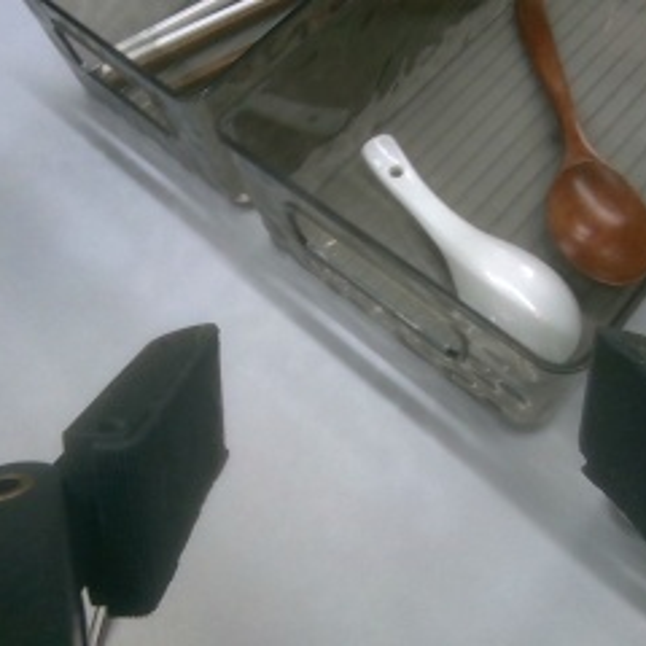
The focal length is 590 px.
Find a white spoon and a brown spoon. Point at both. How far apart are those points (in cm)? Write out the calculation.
White spoon: at (510, 286), depth ≈ 23.2 cm
Brown spoon: at (601, 224), depth ≈ 23.7 cm
Gap in the image plane ≈ 4.7 cm
Depth gap = 23.7 - 23.2 = 0.5 cm
Straight-line distance = sqrt(gap in the image plane^2 + depth gap^2) = sqrt(4.7^2 + 0.5^2) = 4.7 cm
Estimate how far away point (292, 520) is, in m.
0.23
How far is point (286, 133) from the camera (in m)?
0.26
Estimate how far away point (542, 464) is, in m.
0.22
